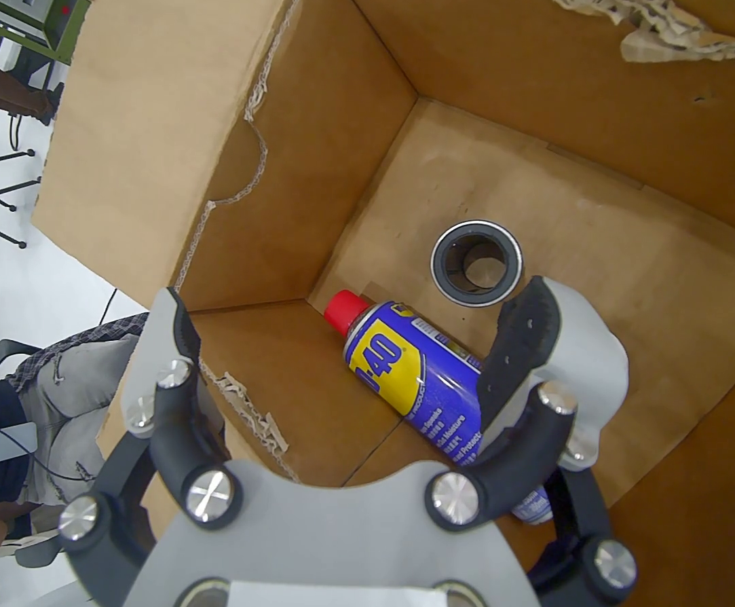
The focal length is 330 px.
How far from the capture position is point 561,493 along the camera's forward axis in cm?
7.8

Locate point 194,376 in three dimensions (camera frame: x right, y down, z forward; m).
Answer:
(-0.047, 0.020, 0.086)

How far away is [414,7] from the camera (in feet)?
0.462

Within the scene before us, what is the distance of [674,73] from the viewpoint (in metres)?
0.098

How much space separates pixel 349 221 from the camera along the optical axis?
0.987ft

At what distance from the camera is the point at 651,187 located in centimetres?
19.5

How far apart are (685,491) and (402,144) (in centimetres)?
29.4

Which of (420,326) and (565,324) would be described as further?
(420,326)

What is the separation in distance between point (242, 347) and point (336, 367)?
74mm

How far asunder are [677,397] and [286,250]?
283mm

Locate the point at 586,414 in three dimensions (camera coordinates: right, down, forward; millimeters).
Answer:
(48, 25, 74)

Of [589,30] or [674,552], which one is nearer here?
[589,30]

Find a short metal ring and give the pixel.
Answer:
[476,263]

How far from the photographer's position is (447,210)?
260 mm

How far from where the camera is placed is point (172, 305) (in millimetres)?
102

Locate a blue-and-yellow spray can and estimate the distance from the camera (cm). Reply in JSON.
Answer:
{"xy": [412, 368], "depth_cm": 21.7}

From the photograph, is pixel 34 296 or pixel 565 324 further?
pixel 34 296

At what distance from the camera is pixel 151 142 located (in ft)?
0.553

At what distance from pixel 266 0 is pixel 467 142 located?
0.557ft
